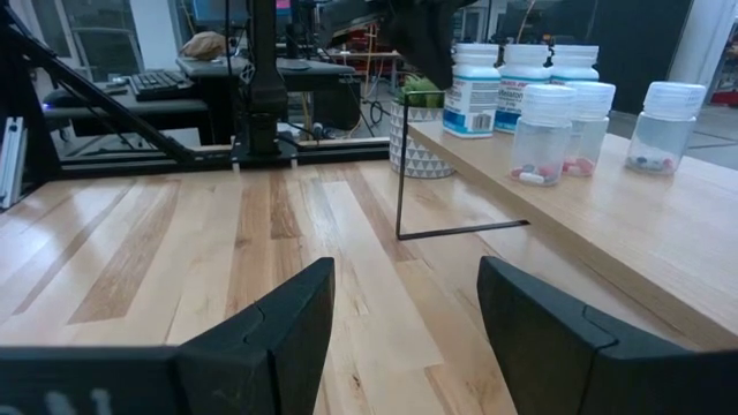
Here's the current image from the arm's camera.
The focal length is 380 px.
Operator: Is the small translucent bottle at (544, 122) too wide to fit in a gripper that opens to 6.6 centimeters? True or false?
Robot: false
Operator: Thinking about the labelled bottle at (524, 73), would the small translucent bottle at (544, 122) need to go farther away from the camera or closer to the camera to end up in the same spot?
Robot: farther
